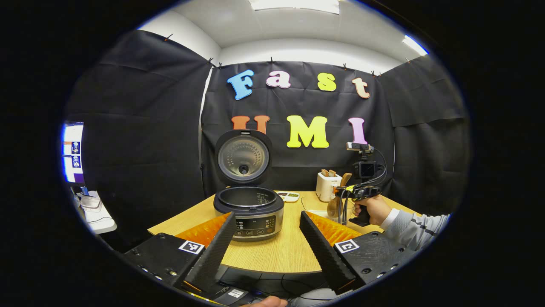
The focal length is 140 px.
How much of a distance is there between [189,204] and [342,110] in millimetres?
1552

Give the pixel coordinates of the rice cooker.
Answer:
(251,211)

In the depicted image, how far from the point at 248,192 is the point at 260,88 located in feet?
3.186

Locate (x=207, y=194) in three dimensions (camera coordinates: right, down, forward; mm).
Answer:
(-562, 395, 1053)

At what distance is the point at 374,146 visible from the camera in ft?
2.914

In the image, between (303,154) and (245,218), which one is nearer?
(245,218)

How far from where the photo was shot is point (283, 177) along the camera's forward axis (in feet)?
3.295

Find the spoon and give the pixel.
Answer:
(333, 205)

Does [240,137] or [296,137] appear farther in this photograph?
[296,137]

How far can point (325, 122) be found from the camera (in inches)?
39.04

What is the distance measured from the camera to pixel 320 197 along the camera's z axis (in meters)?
0.707

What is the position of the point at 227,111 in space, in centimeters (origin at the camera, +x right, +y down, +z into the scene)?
(-37.1, -41.8, 105.0)

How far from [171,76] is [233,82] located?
582 mm

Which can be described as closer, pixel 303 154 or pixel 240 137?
pixel 240 137

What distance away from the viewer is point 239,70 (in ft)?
3.432

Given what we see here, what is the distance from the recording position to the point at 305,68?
1.002m

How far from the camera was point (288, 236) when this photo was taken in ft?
1.243

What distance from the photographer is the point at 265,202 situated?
48.7cm

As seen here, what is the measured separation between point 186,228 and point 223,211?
0.718ft
